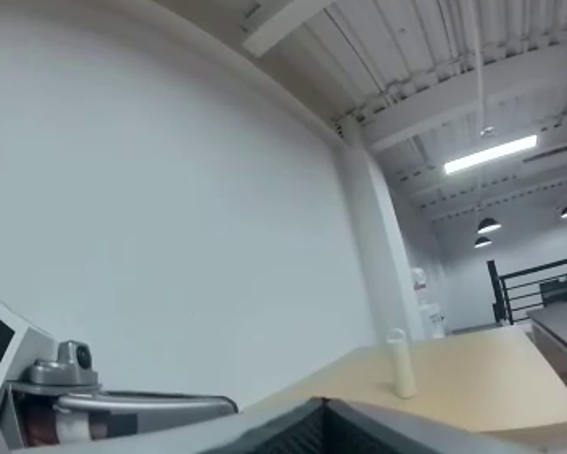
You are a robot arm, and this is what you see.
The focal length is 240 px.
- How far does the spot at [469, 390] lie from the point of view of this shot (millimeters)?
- 438 mm
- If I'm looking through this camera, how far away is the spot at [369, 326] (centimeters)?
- 168.5 cm
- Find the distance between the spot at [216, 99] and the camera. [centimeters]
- 127.2 cm
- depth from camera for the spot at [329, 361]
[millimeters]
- 1188 mm
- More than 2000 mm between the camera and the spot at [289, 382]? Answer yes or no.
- no
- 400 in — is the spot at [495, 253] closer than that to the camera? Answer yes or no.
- yes
